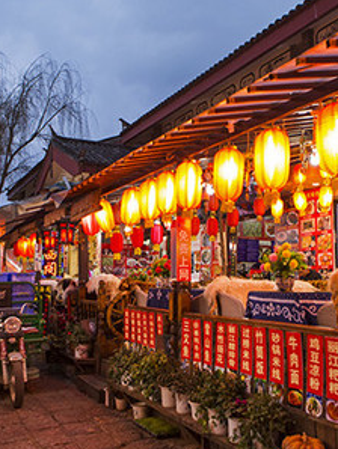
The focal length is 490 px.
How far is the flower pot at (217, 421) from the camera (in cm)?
606.2
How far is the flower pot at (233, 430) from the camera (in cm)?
571.9
